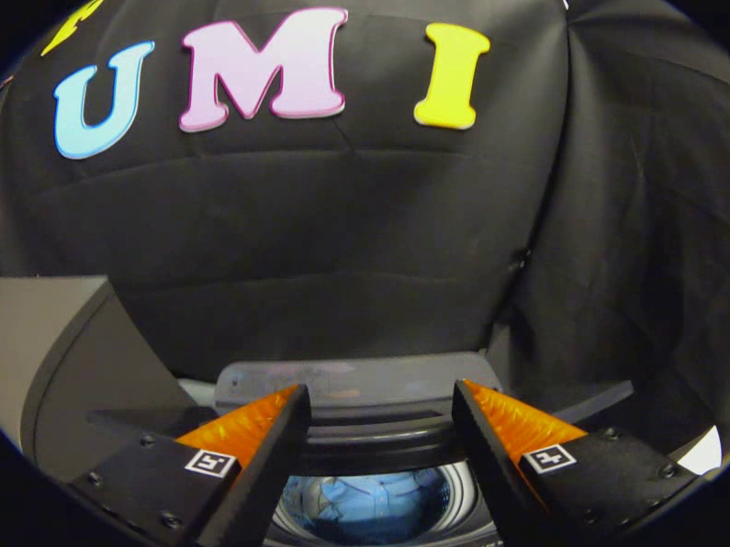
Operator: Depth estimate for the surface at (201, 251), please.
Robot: 64.6 cm
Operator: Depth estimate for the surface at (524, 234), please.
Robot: 77.1 cm
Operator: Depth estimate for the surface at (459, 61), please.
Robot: 47.4 cm
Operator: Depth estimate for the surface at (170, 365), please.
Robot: 83.7 cm
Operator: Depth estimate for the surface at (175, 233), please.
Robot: 60.7 cm
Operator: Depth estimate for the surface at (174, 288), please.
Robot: 68.2 cm
